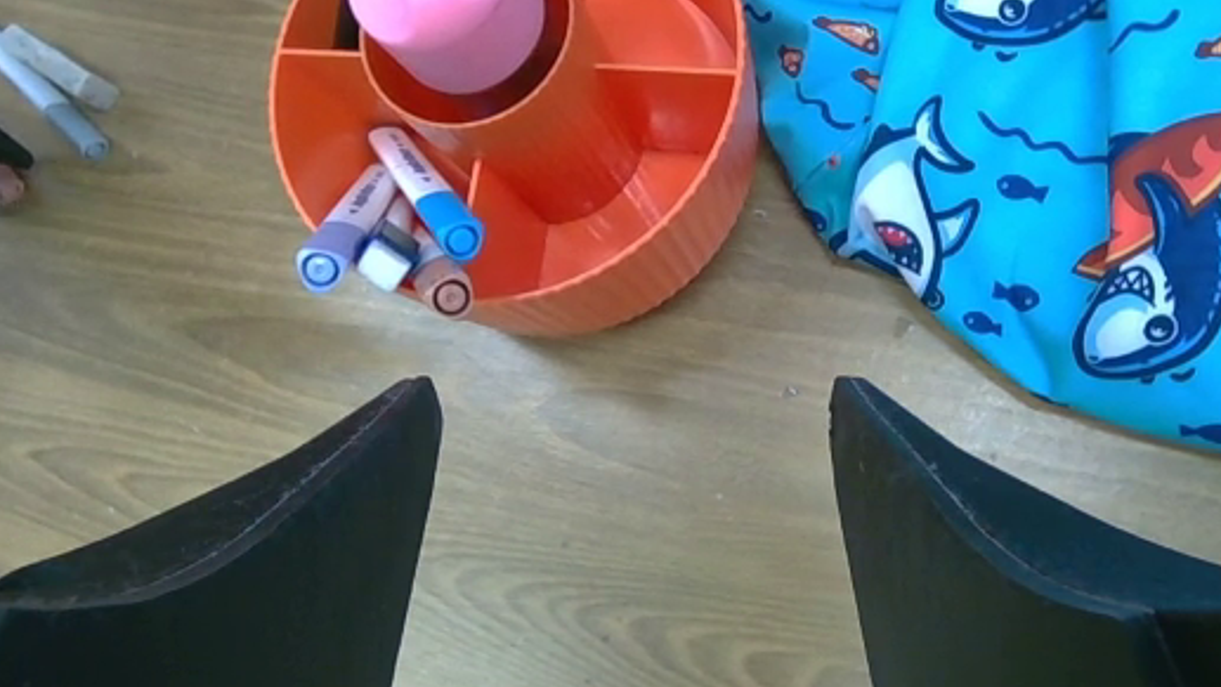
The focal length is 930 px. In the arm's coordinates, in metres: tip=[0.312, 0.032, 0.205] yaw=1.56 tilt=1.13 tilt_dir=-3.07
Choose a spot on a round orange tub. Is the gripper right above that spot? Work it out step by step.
Round orange tub: at (605, 168)
Spot straight below the gripper: (747, 465)
Error right in the image ≈ -0.038 m
Error up in the image ≈ 0.096 m
Image right, in the arm's axes = (cos(yaw), sin(yaw)) = (cos(1.56), sin(1.56)) = (0.011, 1.000)
Image up, in the arm's axes = (-sin(yaw), cos(yaw)) = (-1.000, 0.011)
Move = error right × image right + error up × image up = -0.038 × (0.011, 1.000) + 0.096 × (-1.000, 0.011) = (-0.096, -0.037) m
New position = tip + move = (0.312, 0.032) + (-0.096, -0.037) = (0.216, -0.005) m
Length of the move = √((-0.096)² + (-0.037)²) = 0.103 m
Lined up (within 0.02 m)? 0.103 ≥ 0.02, so no
